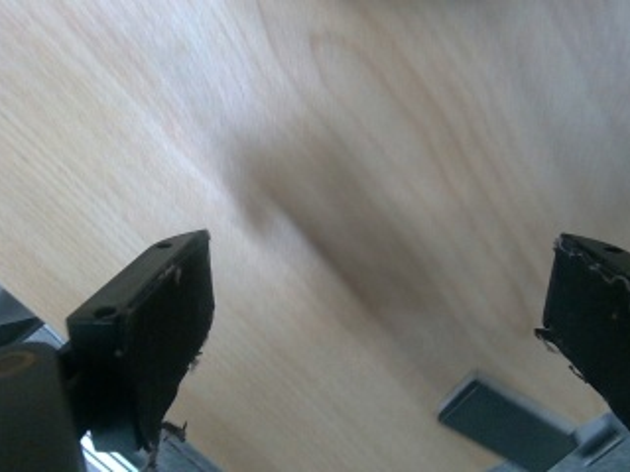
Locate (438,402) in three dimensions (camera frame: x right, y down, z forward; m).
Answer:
(0.042, 0.057, 0.145)

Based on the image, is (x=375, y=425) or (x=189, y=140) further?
(x=375, y=425)

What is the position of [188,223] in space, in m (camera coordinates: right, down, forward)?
(-0.037, -0.004, 0.128)

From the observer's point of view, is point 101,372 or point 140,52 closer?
point 101,372

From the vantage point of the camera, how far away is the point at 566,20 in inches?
3.82

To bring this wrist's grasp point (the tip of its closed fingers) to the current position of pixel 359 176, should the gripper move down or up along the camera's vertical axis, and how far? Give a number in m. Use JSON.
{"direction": "up", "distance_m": 0.023}

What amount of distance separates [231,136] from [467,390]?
4.37 inches

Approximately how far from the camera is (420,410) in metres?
0.147

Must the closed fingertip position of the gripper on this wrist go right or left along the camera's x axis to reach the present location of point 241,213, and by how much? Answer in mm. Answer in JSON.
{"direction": "left", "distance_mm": 36}

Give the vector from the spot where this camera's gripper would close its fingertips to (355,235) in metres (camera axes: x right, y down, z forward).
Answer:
(-0.003, -0.007, 0.012)

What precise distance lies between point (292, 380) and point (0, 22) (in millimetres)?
131

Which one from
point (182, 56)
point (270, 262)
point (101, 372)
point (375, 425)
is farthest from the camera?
point (375, 425)

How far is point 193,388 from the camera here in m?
0.154

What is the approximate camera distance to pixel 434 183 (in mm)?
116

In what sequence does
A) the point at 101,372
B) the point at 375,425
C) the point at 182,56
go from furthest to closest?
the point at 375,425 > the point at 182,56 > the point at 101,372

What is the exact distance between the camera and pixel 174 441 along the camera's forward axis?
16.5 centimetres

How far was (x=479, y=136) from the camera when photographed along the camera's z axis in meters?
0.109

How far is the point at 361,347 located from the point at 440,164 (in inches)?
2.52

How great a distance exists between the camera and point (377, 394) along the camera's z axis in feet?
0.480

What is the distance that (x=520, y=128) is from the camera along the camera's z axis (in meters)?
0.108

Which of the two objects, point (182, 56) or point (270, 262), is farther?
point (270, 262)

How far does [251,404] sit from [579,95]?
140 millimetres

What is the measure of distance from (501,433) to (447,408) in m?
0.023

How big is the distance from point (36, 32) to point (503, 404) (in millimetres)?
176

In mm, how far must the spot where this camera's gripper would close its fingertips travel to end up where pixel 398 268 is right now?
19

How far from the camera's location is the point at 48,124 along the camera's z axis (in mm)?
121

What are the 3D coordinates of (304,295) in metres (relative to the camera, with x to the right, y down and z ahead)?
(-0.003, 0.019, 0.134)
